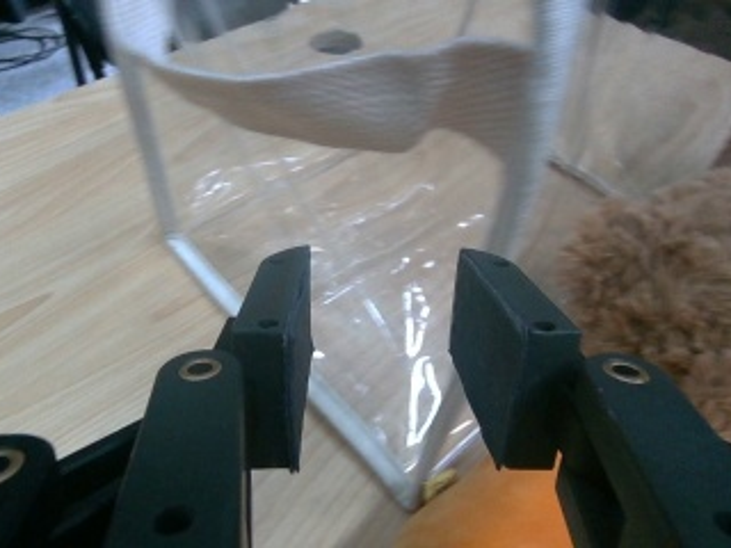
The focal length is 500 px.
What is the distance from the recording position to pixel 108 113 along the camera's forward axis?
0.373m

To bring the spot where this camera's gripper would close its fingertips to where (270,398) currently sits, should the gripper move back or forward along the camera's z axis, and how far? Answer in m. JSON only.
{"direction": "back", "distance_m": 0.037}

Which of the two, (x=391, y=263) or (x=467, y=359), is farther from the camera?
(x=391, y=263)

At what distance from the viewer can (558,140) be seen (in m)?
0.378

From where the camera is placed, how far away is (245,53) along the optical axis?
0.439 metres

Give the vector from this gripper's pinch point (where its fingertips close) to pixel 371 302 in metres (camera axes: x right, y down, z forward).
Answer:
(0.000, 0.008, 0.159)

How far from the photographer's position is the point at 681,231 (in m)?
0.225

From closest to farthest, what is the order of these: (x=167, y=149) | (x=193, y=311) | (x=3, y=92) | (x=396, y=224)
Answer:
(x=193, y=311)
(x=396, y=224)
(x=167, y=149)
(x=3, y=92)

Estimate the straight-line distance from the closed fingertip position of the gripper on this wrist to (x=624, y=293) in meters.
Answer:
0.160

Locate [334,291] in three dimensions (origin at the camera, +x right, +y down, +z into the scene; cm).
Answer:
(-1.8, 1.0, 27.7)

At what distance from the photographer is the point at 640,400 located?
0.067m

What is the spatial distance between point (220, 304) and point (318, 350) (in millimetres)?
61

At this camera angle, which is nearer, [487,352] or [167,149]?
[487,352]

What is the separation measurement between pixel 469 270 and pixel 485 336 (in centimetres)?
1.5

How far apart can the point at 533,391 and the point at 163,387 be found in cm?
5.6

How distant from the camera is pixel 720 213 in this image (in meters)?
0.225

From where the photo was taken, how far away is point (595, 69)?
0.446 metres

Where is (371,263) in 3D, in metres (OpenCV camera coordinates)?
(0.003, -0.006, 0.291)

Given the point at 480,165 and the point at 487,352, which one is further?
the point at 480,165

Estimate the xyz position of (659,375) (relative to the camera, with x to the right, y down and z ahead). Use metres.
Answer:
(0.042, 0.014, 0.073)

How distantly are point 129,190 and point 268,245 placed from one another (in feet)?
0.355

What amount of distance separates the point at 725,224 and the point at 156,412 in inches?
9.62

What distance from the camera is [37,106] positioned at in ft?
1.227

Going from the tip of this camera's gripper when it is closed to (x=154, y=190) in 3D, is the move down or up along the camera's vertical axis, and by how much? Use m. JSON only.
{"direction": "up", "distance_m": 0.053}

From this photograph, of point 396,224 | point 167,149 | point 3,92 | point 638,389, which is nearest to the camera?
point 638,389

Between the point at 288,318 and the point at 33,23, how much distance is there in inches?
85.59

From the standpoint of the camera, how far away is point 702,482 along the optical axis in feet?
0.178
